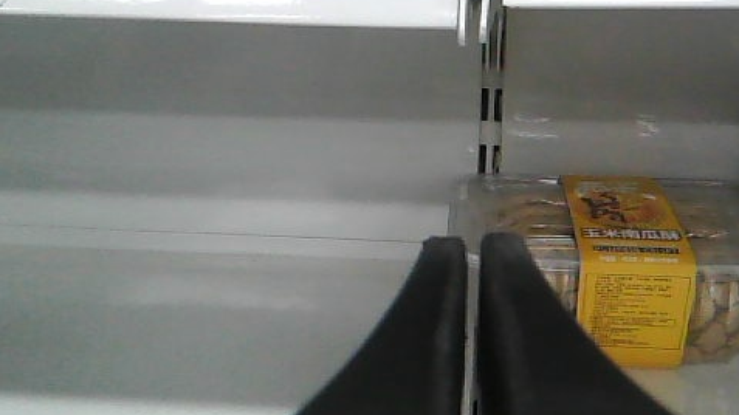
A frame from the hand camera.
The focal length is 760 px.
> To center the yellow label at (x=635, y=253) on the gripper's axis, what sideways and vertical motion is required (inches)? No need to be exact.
4 inches right and 8 inches down.
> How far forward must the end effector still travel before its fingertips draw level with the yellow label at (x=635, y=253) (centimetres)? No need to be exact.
32 centimetres.
